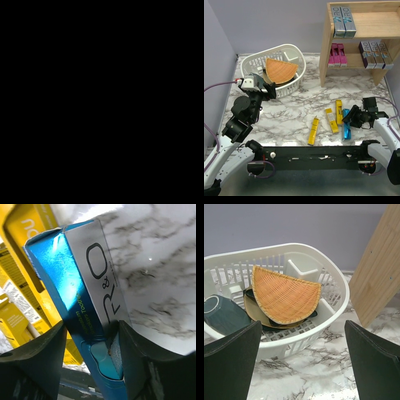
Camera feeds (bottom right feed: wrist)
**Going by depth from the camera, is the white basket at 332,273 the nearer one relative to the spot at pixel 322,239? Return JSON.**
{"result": true}

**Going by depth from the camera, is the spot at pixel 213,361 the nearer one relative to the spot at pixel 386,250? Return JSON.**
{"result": true}

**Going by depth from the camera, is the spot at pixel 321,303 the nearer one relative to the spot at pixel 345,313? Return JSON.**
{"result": true}

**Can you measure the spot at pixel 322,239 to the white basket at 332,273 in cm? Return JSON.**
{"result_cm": 22.2}

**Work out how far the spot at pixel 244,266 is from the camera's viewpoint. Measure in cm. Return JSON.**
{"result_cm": 50.7}

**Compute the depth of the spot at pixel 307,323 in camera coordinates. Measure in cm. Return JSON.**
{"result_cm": 53.9}

